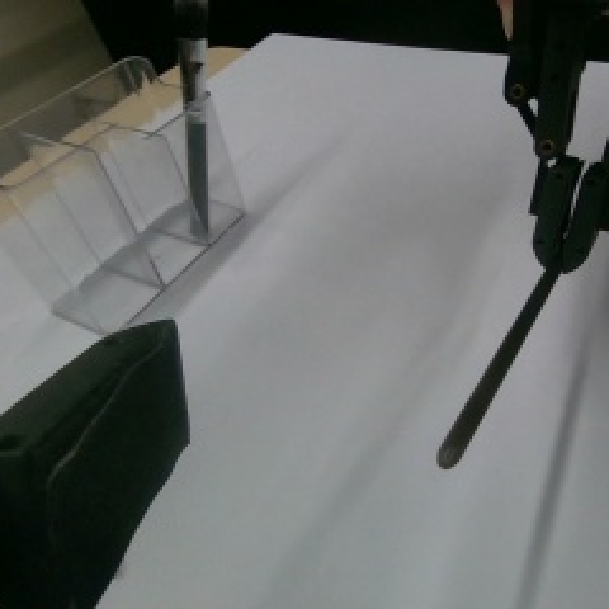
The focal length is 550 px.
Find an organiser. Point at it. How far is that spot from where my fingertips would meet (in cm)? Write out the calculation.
Where the fingertips would meet: at (428, 341), depth: about 11.4 cm
Organiser: at (72, 178), depth: about 25.6 cm
Ahead = object depth - fingertip depth = 25.6 - 11.4 = 14.2 cm
Right of the fingertips: about -15.4 cm
Down from the fingertips: about -6.7 cm
Distance = sqrt(ahead^2 + right^2 + down^2) = sqrt(14.2^2 + (-15.4)^2 + (-6.7)^2) = 22.0 cm
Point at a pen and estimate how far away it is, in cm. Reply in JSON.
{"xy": [189, 44], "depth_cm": 29.6}
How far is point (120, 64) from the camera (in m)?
0.320
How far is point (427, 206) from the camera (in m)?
0.365
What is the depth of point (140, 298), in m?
0.314
